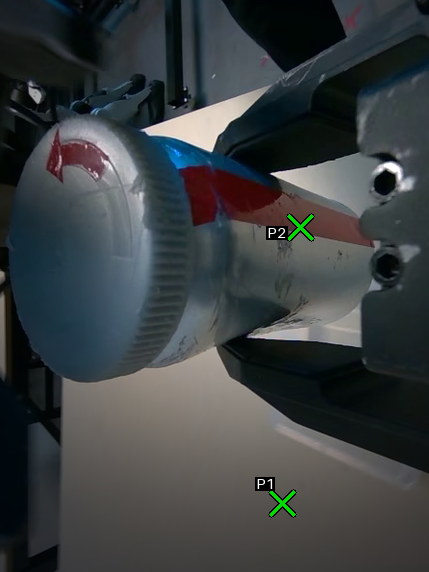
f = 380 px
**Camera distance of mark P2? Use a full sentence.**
By my estimate, mark P2 is 10.7 centimeters from the camera.

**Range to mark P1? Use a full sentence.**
Seen from the camera, mark P1 lies at a depth of 30.0 centimeters.

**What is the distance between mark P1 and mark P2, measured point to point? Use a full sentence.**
The straight-line distance between mark P1 and mark P2 is 27.1 centimeters.

